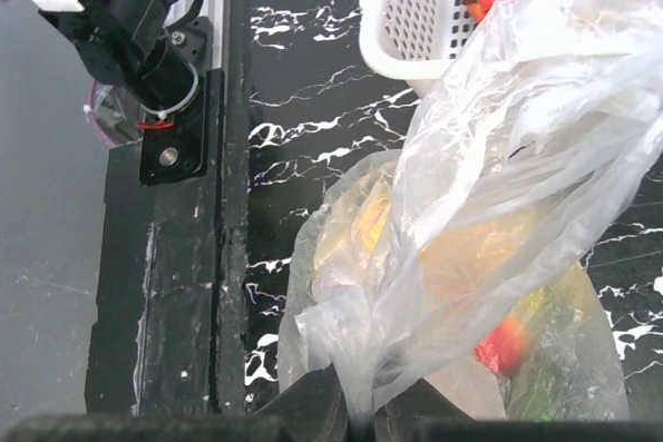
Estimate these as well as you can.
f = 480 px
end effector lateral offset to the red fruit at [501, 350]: 8 cm to the right
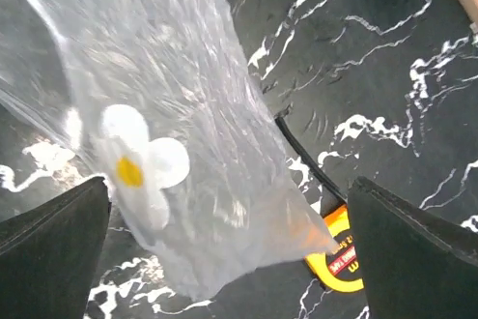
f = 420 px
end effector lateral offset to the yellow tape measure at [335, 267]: 8 cm to the right
